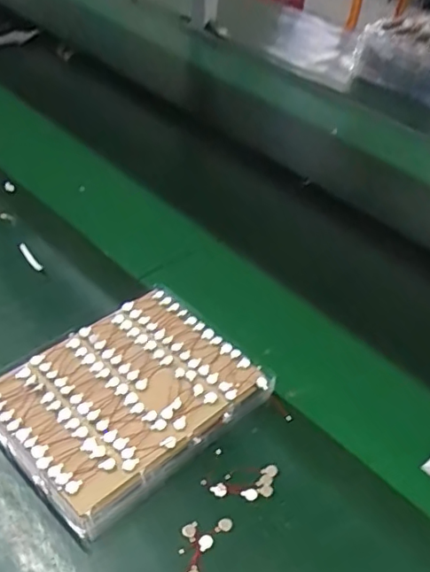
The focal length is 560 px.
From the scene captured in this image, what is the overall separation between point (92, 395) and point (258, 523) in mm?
175

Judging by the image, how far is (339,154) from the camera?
1300 millimetres

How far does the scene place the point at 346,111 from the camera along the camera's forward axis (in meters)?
1.240

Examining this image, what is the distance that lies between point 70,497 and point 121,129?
1.151m

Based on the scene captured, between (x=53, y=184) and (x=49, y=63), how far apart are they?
10.15 inches

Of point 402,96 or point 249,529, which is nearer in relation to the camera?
point 249,529

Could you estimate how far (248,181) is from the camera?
0.951 m

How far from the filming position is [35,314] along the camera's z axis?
59.6 cm

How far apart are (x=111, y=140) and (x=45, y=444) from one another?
112.9 centimetres

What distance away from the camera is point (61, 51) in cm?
113.6

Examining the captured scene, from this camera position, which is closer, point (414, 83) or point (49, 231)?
point (49, 231)

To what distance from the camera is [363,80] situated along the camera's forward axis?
1.174m

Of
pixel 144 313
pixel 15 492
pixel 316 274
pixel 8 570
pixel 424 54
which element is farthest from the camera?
pixel 424 54

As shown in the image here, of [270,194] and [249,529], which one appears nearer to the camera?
[249,529]

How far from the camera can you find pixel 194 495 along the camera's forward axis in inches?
17.27

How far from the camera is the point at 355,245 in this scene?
83.4 cm

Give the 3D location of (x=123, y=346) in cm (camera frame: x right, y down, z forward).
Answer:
(-8.5, 5.7, 52.1)

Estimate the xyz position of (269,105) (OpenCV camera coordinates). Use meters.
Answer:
(0.114, -0.374, 1.226)

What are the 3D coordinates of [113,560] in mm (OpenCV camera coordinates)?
(-76, 204, 402)

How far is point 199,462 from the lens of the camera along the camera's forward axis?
17.83 inches

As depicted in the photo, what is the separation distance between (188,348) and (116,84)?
2.981 feet

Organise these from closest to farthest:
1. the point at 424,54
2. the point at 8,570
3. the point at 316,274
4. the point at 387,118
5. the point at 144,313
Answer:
the point at 8,570 < the point at 144,313 < the point at 316,274 < the point at 424,54 < the point at 387,118

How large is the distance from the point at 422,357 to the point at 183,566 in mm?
562
